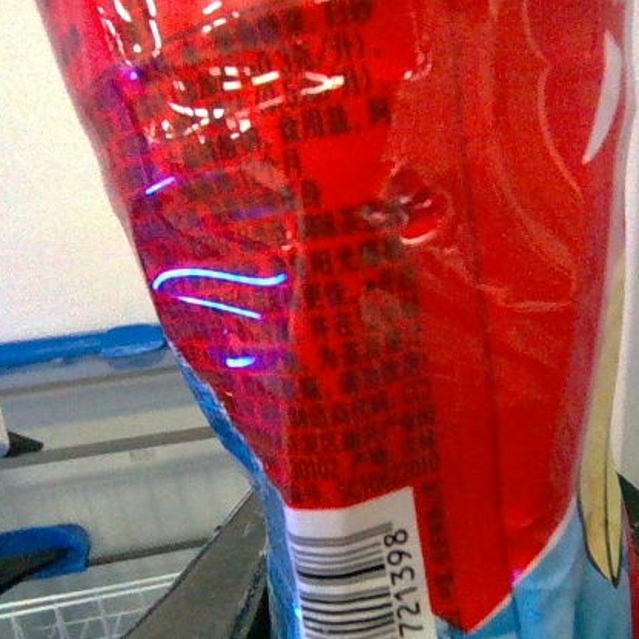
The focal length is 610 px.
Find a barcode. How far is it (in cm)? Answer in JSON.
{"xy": [366, 621], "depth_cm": 6.3}
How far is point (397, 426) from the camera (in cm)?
6.2
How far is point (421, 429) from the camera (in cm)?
6.3
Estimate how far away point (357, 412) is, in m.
0.06
